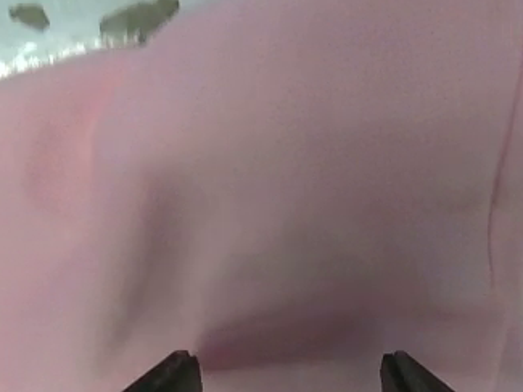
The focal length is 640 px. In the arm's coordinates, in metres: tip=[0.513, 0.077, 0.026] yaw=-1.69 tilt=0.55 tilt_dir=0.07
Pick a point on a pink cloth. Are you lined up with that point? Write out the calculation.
Pink cloth: at (362, 158)
Going straight down, the gripper lands at: (292, 350)
Offset right in the picture ≈ 0.016 m
Offset up in the picture ≈ 0.048 m
Picture right, in the arm's axes = (cos(yaw), sin(yaw)) = (cos(-1.69), sin(-1.69)) = (-0.119, -0.993)
Picture up, in the arm's axes = (-sin(yaw), cos(yaw)) = (0.993, -0.119)
Move = offset right · picture right + offset up · picture up = 0.016 · (-0.119, -0.993) + 0.048 · (0.993, -0.119) = (0.046, -0.022) m
Goal = tip + move = (0.513, 0.077) + (0.046, -0.022) = (0.559, 0.055) m
Distance to move = √(0.046² + (-0.022)²) = 0.051 m
Lined up (within 0.02 m)? 0.051 ≥ 0.02, so no
